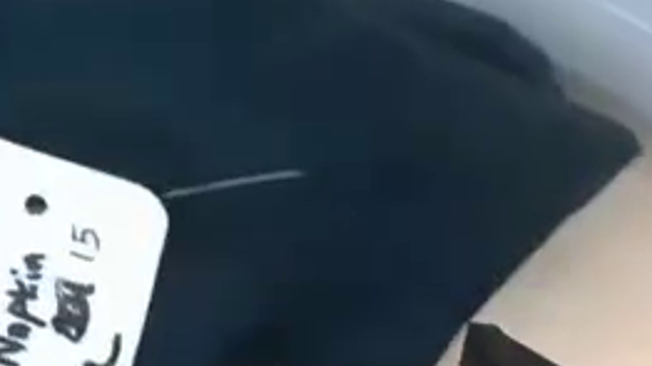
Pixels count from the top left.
I'd like the distance from the camera to the spot at x=334, y=319.
Options: 2.4 in | 4.3 in | 0.7 in | 1.3 in
4.3 in

How far from the spot at x=479, y=235 is the spot at x=334, y=319?
Options: 0.9 in | 1.3 in
0.9 in

If I'm looking through this camera, how far away is the spot at x=113, y=125?
Options: 2.1 in | 4.1 in
4.1 in

Find the distance between the spot at x=103, y=344 and the camera.
Options: 4.3 in | 2.1 in | 8.8 in | 1.0 in
4.3 in

